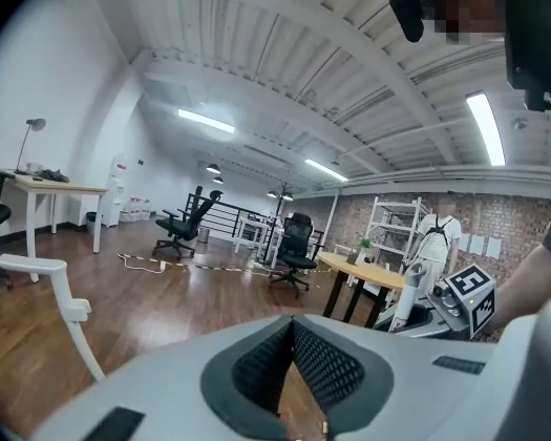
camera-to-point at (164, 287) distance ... 5.2 feet.
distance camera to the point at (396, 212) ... 11.1 feet.
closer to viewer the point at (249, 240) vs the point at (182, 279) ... The point at (182, 279).
